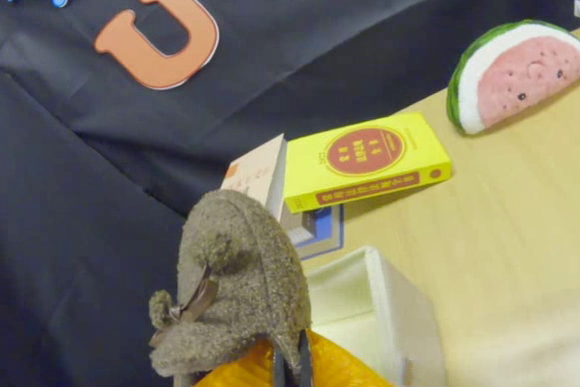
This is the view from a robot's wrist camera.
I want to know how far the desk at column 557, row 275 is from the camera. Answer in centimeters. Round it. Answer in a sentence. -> The distance from the camera to the desk at column 557, row 275 is 26 centimeters.
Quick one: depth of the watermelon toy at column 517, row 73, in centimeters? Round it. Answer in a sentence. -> In camera coordinates, the watermelon toy at column 517, row 73 has a depth of 40 centimeters.
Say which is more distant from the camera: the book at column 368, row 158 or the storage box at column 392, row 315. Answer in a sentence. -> As for the book at column 368, row 158 and the storage box at column 392, row 315, the farther away is the book.
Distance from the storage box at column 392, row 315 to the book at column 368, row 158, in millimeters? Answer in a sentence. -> The 3D distance between the book at column 368, row 158 and the storage box at column 392, row 315 comes to 335 millimeters.
